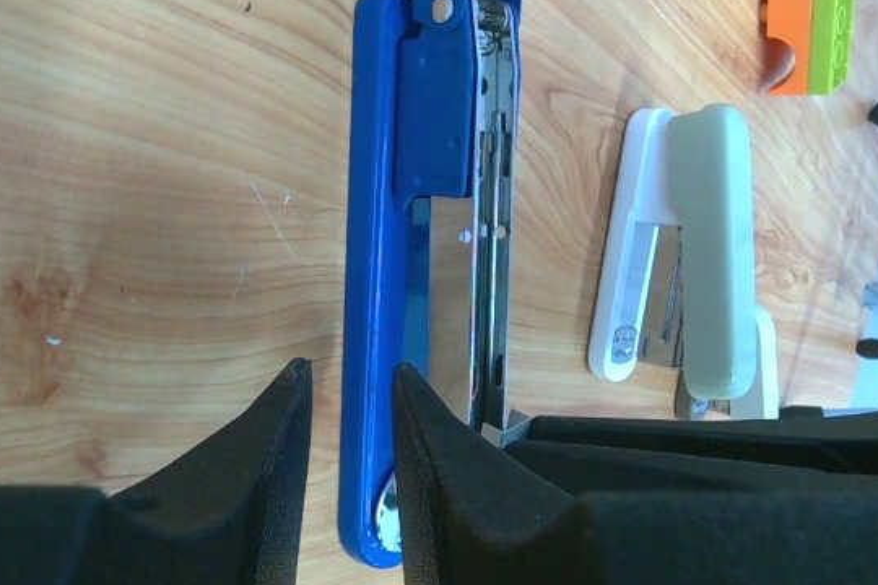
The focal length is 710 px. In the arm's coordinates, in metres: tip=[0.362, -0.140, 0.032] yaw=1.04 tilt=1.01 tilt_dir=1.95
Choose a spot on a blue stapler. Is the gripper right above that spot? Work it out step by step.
Blue stapler: at (438, 60)
Going straight down, the gripper lands at: (279, 353)
Gap right in the picture ≈ 0.025 m
Gap up in the picture ≈ 0.068 m
Picture right, in the arm's axes = (cos(yaw), sin(yaw)) = (cos(1.04), sin(1.04)) = (0.506, 0.862)
Picture up, in the arm's axes = (-sin(yaw), cos(yaw)) = (-0.862, 0.506)
Move = gap right × picture right + gap up × picture up = 0.025 × (0.506, 0.862) + 0.068 × (-0.862, 0.506) = (-0.046, 0.056) m
New position = tip + move = (0.362, -0.140) + (-0.046, 0.056) = (0.316, -0.084) m
Length of the move = √((-0.046)² + 0.056²) = 0.072 m
Lined up (within 0.02 m)? 0.072 ≥ 0.02, so no
